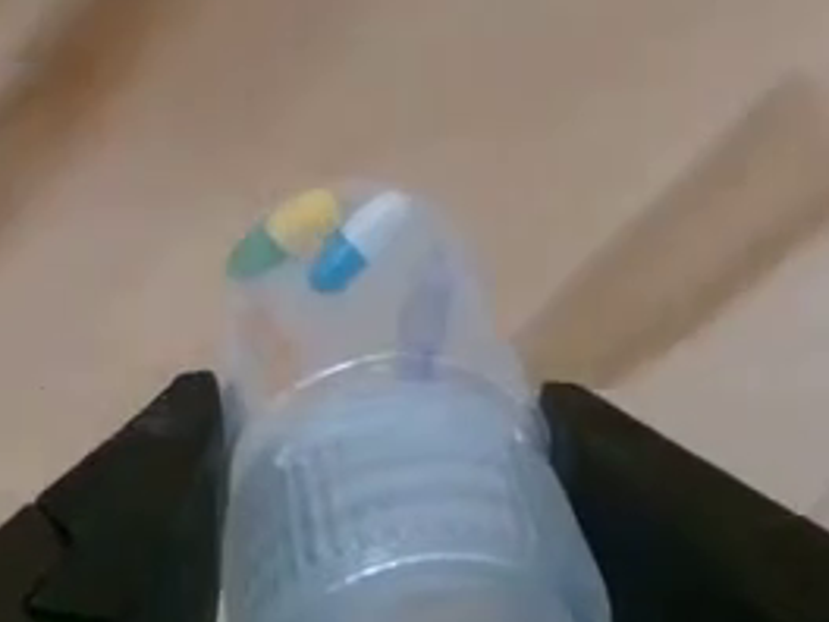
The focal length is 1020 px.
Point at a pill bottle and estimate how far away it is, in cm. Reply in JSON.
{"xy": [416, 601], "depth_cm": 8.3}
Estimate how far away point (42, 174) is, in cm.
15.9
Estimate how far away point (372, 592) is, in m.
0.083
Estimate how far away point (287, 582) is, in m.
0.086
